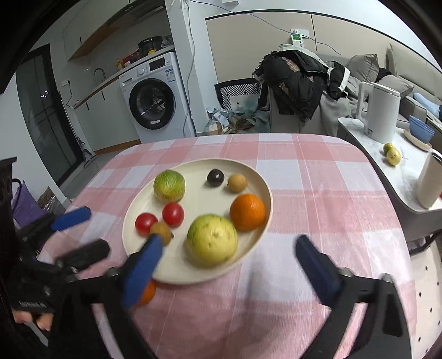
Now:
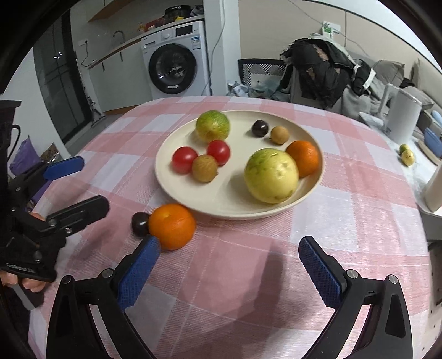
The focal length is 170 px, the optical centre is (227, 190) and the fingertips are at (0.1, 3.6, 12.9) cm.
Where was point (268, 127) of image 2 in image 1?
[224, 175]
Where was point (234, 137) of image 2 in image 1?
[191, 192]
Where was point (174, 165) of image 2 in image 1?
[137, 231]
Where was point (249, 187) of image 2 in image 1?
[192, 255]
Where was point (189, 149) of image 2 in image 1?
[148, 214]
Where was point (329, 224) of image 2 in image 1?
[279, 275]
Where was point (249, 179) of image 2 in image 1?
[190, 247]
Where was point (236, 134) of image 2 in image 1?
[193, 187]
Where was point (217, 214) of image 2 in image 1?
[168, 280]
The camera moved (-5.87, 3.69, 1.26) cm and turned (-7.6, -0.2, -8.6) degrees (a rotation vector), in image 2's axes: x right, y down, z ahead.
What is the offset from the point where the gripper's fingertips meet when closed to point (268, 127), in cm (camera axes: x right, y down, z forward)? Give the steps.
Match in image 1: (224, 175)
Lens distortion: too large to triangulate
Depth by eye ~ 22.8 cm
Right of the camera ~ 6.0 cm
Down from the camera ~ -9.1 cm
From the fingertips = (right, down, depth) - fingertips = (6.0, -9.1, 22.8) - (0.1, 3.6, 12.9) = (5.9, -12.7, 9.9) cm
Between the fingers? no
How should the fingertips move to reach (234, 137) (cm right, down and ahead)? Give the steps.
Match in image 1: (191, 192)
Lens distortion: small
Without the rotation = (191, 192) rotated by (7.6, 0.2, 8.6) degrees = (193, 164)
Shift in x = 193 - 234 = -41 px
Pixels from centre = 193 - 227 = -34 px
Depth = (focal length * move right - pixels from centre * move ahead) / shift = (170 * (-5.87) - (-34) * 1.26) / (-41) = (-997.9 - (-42.84)) / (-41) = -955.06 / (-41) = 23.3 cm
Right of the camera ~ 1.0 cm
Down from the camera ~ -7.5 cm
From the fingertips = (right, down, depth) - fingertips = (1.0, -7.5, 23.3) - (0.1, 3.6, 12.9) = (0.9, -11.1, 10.4) cm
Between the fingers? no
